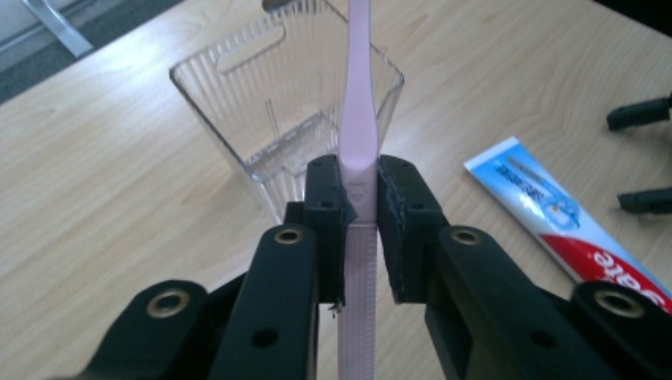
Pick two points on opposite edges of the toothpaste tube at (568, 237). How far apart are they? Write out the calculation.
Actual span ≈ 3.9 cm
Endpoints: (552, 254), (590, 216)
Span in pixels = sqrt((590 - 552)^2 + (254 - 216)^2) = 54 px
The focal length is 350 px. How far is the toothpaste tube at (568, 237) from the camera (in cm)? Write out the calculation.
Distance = focal length * actual span / span in pixels = 350 * 3.9 / 54 = 25.3 cm
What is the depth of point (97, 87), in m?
0.338
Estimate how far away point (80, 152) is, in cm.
30.6
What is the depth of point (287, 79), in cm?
26.2
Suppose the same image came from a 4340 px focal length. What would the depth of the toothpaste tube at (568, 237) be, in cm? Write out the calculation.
Distance = focal length * actual span / span in pixels = 4340 * 3.9 / 54 = 313.4 cm
